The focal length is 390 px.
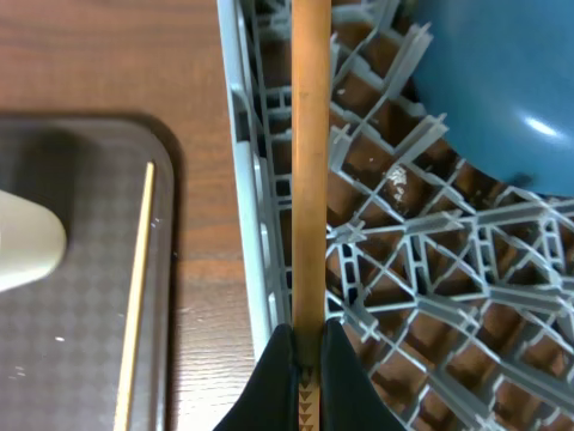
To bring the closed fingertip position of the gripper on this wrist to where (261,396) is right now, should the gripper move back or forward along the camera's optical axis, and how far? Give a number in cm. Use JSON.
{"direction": "back", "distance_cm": 3.4}

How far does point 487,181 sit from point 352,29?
0.521 ft

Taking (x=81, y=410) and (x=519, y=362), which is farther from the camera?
(x=81, y=410)

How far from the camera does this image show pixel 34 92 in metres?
0.317

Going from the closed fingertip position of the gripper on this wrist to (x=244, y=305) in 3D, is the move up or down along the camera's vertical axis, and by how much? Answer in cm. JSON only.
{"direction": "down", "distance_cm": 3.3}

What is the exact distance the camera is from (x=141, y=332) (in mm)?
292

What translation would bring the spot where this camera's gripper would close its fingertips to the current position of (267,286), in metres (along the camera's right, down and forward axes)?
(-0.013, 0.003, 0.110)

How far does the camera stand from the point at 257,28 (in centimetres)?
29.6

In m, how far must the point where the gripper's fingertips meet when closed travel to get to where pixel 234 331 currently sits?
0.208

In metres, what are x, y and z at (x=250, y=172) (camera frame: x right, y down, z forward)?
(-0.019, -0.022, 0.205)

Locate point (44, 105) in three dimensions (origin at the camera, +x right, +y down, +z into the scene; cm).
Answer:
(-19.4, -8.8, 31.6)

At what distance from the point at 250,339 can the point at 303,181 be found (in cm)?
23.0

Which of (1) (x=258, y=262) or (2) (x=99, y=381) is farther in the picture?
(2) (x=99, y=381)

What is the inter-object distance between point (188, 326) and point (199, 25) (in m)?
0.239

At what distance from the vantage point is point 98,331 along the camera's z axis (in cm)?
29.4

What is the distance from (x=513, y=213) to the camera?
0.278 metres

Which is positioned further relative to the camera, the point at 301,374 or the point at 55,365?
the point at 55,365

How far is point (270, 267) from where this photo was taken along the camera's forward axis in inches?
8.86

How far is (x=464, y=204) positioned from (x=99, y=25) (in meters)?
0.322

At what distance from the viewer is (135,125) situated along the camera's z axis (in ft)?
1.003

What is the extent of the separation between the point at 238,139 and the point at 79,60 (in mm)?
198

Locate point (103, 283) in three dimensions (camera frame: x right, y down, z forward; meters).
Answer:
(-0.138, 0.051, 0.297)

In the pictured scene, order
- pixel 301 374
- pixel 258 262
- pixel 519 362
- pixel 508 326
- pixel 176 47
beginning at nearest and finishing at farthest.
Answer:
pixel 301 374 < pixel 258 262 < pixel 519 362 < pixel 508 326 < pixel 176 47

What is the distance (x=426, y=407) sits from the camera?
28.0 centimetres

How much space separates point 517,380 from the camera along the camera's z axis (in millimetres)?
250

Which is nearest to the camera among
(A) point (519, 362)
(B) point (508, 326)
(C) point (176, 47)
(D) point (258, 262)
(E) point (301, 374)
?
(E) point (301, 374)

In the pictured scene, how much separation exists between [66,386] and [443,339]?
0.282 m
